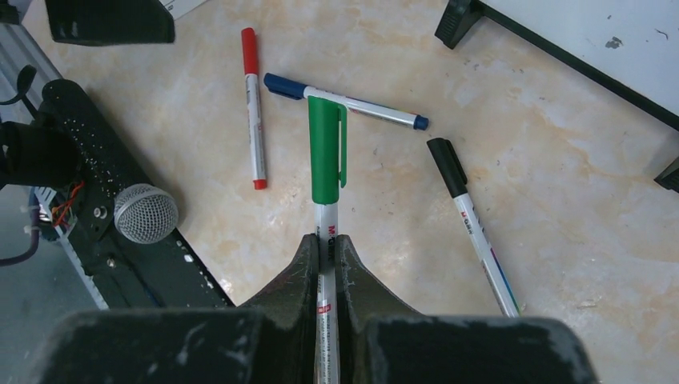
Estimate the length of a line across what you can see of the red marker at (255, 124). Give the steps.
Actual span ≈ 14.1 cm
Opposite edges: (248, 28), (260, 189)
Span in the image = √((260 − 248)² + (189 − 28)²) = 161 px
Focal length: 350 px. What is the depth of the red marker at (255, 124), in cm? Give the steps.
Distance = focal length × actual span ÷ span in the image = 350 × 14.1 ÷ 161 = 30.7 cm
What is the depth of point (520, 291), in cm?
21.3
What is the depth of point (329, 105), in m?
0.127
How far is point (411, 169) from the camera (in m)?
0.245
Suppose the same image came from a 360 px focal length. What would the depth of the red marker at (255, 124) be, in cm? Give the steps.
Distance = focal length × actual span ÷ span in the image = 360 × 14.1 ÷ 161 = 31.5 cm
